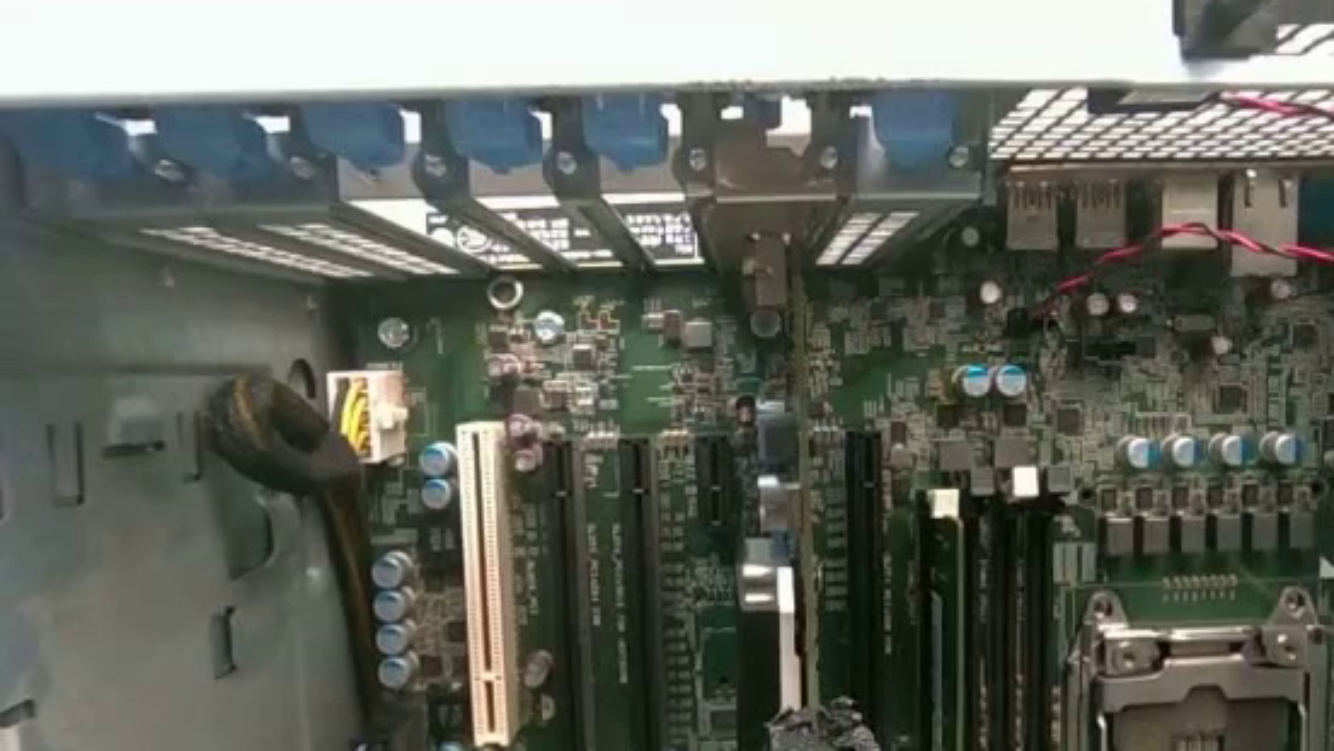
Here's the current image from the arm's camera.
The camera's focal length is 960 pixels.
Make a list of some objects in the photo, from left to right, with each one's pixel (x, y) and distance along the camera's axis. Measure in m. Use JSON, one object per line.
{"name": "blue plastic clip", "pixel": [226, 144], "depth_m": 0.137}
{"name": "black cable bundle", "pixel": [265, 430], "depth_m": 0.196}
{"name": "blue plastic clip", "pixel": [371, 136], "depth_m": 0.137}
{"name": "blue capacitor", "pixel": [388, 606], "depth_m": 0.254}
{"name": "blue capacitor", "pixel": [393, 638], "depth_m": 0.255}
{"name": "blue capacitor", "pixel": [398, 672], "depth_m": 0.256}
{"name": "blue capacitor", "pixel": [437, 459], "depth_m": 0.253}
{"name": "blue capacitor", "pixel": [437, 495], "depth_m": 0.253}
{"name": "white expansion slot", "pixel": [483, 461], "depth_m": 0.247}
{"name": "blue plastic clip", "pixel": [497, 134], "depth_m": 0.136}
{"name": "blue plastic clip", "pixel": [630, 132], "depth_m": 0.138}
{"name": "blue plastic clip", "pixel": [916, 129], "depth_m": 0.138}
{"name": "blue capacitor", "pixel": [1131, 451], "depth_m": 0.257}
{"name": "blue capacitor", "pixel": [1279, 449], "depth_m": 0.259}

